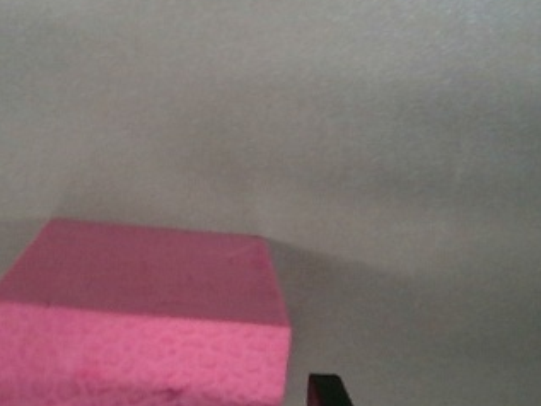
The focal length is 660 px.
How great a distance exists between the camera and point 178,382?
0.128 m

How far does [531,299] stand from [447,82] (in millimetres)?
67

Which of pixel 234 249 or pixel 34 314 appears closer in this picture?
pixel 34 314

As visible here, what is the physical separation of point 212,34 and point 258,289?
2.67 inches

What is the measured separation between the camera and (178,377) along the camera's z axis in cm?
12.7

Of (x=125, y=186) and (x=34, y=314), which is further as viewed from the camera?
(x=125, y=186)

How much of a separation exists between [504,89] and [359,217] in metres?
0.051

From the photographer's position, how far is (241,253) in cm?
16.9

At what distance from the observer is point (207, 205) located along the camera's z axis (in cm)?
18.0

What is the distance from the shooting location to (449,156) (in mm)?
185

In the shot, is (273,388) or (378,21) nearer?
(273,388)

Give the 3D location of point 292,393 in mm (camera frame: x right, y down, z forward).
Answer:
(6, 55, 196)

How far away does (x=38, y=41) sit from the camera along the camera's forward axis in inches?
6.50

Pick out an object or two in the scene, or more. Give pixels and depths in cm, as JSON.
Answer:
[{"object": "red block", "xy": [137, 405], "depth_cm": 12.7}]

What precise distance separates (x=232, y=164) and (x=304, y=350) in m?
0.058

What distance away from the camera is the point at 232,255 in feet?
0.546

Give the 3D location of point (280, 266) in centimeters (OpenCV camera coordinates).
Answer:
(0.2, 1.8, 18.7)

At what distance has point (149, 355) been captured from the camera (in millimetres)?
126
